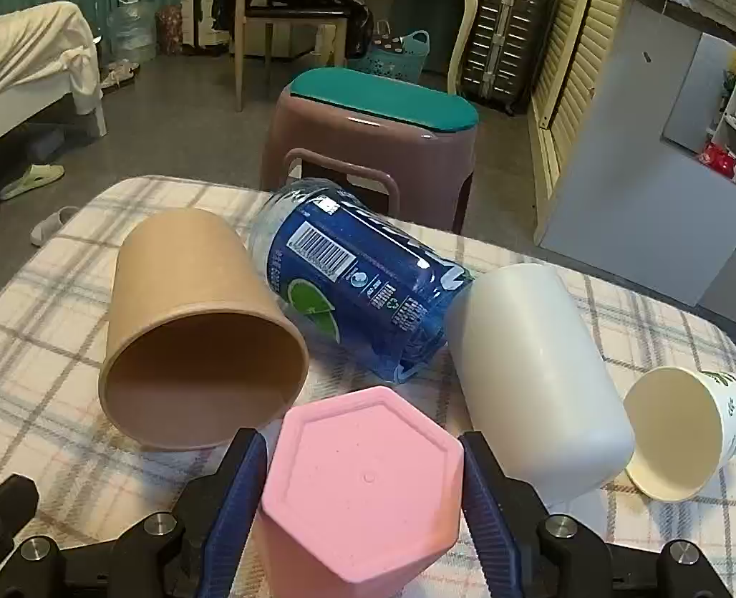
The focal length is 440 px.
By what amount is the spot at pixel <358, 37> deeper than the spot at pixel <64, 399>? Tell me briefly.
It's 124.6 centimeters deeper.

By what amount is the spot at pixel <137, 116> deeper than the spot at pixel <118, 273>? Tell me briefly.
It's 141.0 centimeters deeper.

By what amount is the spot at pixel <505, 176> deeper than the spot at pixel <316, 200>? Tell me briefly.
It's 130.3 centimeters deeper.

How far from the spot at pixel <118, 273> is the spot at pixel <137, 116>? Tell me briefly.
Roughly 182.7 centimeters in a straight line.

Compute the depth of the spot at pixel <163, 365> in camera coordinates. Tell me briefly.
Estimated at 21.1 centimeters.

How far is the spot at pixel <505, 176> away from the spot at pixel <64, 399>? Tell me briefly.
About 157.1 centimeters.

